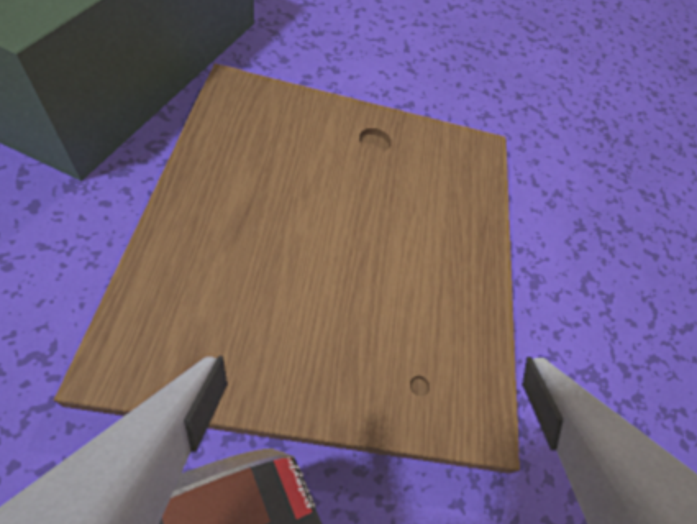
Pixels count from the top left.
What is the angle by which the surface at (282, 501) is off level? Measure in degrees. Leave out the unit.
52
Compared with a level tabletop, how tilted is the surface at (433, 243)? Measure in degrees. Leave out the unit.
0
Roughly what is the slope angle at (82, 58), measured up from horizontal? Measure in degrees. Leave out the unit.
90
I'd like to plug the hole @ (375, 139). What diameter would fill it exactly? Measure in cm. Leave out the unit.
2
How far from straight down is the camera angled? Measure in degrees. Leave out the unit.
33
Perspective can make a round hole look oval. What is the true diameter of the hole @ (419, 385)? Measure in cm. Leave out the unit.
1
